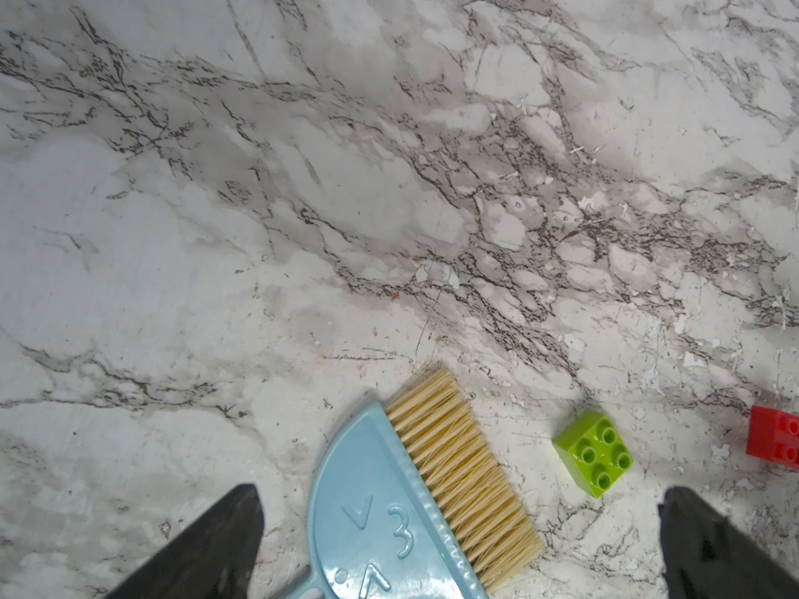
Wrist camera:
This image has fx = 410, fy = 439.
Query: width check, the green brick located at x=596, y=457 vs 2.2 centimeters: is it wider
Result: Yes
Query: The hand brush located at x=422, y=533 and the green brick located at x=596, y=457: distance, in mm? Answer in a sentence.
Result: The distance of the hand brush located at x=422, y=533 from the green brick located at x=596, y=457 is about 102 millimeters.
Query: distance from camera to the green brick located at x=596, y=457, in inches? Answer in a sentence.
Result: The green brick located at x=596, y=457 appears at a camera distance of 9.0 inches.
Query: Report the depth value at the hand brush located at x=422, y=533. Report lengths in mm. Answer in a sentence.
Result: The z-distance from the camera to the hand brush located at x=422, y=533 is 217 millimeters.
